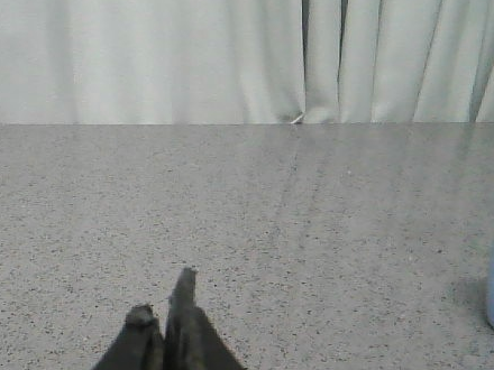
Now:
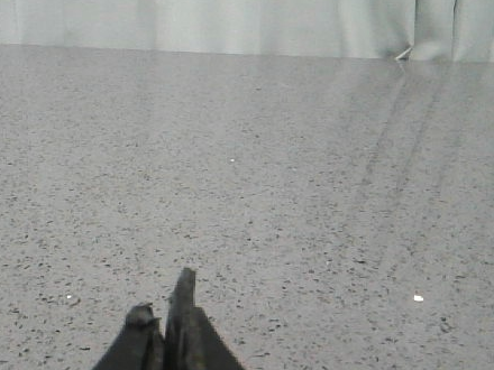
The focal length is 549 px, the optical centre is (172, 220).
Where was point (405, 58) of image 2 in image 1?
[300, 123]
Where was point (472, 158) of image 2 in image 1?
[342, 242]
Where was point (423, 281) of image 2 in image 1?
out of view
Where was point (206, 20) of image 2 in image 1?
[121, 95]
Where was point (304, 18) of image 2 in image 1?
[210, 91]
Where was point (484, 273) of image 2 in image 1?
[338, 368]
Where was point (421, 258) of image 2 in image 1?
[291, 357]
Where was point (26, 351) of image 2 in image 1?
out of view
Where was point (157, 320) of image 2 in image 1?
on the gripper
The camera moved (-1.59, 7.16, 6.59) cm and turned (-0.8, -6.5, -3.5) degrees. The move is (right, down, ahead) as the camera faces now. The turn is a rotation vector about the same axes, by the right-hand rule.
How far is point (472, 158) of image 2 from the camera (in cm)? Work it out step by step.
In image 1: (342, 242)
Lens distortion: small
Without the rotation = (342, 242) rotated by (0.8, 6.5, 3.5) degrees = (411, 248)
Parallax in y = 248 - 158 = 90 px
Pixels from centre = 248 - 220 = 28 px
Depth = (focal length × move down - pixels from centre × move ahead) / parallax = (549 × 7.16 - 28 × 6.59) / 90 = (3930.84 - 184.52) / 90 = 3746.32 / 90 = 41.6 cm
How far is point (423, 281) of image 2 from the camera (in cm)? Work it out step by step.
In image 1: out of view, so can't triangulate
Depth ≈ 27.0 cm
